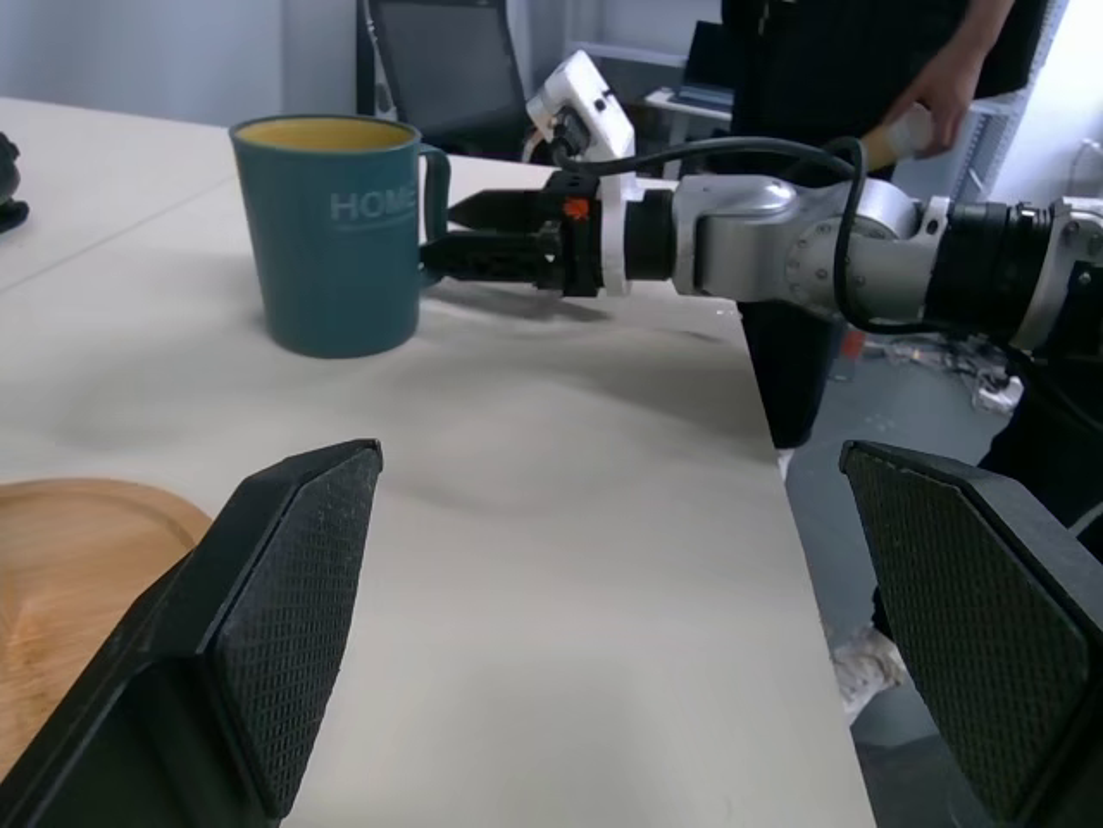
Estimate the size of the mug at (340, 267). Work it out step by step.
True span ≈ 12.0 cm
Edge pixels: (340, 116), (340, 356)
Span in pixels = 356 - 116 = 240 px
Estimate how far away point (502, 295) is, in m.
0.41
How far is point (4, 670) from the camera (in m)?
0.17
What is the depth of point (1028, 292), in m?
0.30
